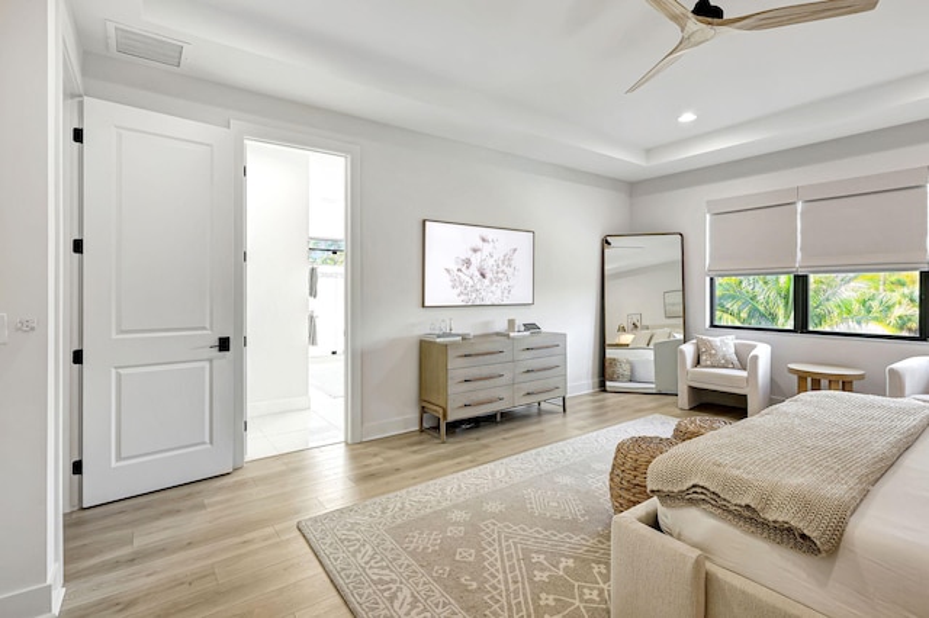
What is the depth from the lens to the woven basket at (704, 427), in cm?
272.7
